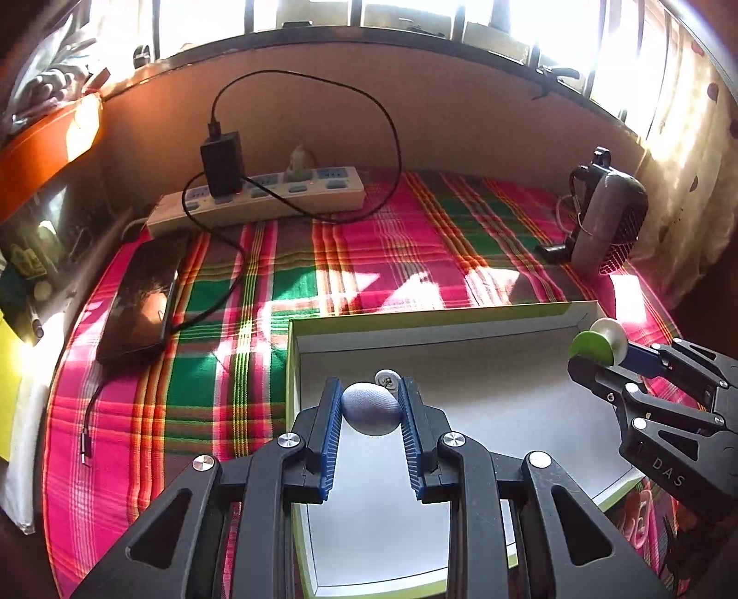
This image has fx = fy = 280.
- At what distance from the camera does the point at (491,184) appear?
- 15.6 inches or so.
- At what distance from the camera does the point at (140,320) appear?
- 6.7 inches or so.
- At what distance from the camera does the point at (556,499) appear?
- 1.9 inches or so.
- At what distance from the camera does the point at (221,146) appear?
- 8.8 inches or so.
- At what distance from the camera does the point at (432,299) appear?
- 8.6 inches or so.
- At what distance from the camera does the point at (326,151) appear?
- 13.7 inches or so.
